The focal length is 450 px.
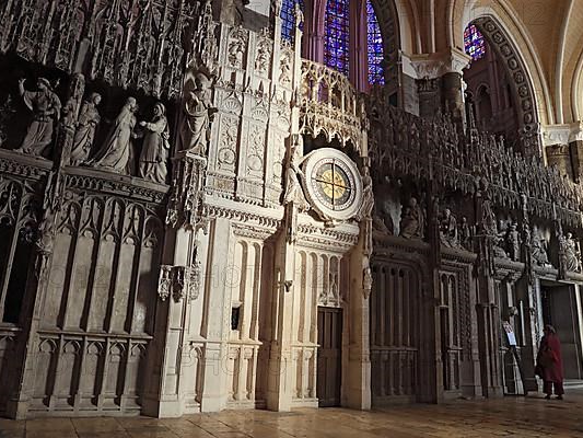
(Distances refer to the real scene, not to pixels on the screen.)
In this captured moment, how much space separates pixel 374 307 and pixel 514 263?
674 cm

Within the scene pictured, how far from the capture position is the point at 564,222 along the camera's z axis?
1788 cm

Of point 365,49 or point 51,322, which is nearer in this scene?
point 51,322

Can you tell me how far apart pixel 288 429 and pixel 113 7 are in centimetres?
849

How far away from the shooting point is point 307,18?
24.2 meters

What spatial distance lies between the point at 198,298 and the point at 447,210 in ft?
27.8

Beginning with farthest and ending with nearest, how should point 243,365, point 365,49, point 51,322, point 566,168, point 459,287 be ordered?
point 365,49 → point 566,168 → point 459,287 → point 243,365 → point 51,322

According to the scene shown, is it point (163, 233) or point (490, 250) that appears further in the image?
point (490, 250)

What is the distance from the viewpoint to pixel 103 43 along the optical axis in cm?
861

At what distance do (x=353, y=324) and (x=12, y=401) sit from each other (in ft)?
22.4

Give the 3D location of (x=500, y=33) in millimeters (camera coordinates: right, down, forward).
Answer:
(9523, -8458, 20547)

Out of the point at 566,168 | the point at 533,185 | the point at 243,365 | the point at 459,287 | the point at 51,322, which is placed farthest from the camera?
the point at 566,168

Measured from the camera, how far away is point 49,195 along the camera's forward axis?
7540 millimetres

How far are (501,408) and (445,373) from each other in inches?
95.0

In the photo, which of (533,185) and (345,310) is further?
(533,185)

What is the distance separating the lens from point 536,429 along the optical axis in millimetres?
7252

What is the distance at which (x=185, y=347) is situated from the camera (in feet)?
26.5

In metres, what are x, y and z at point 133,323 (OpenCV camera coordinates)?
(-2.84, 1.88, 8.00)

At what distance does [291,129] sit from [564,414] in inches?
330

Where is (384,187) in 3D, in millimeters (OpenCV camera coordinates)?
(2719, -913, 13139)

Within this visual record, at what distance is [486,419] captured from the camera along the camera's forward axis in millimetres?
8246

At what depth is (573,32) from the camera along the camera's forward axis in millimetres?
20617

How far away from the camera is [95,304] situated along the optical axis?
25.7ft
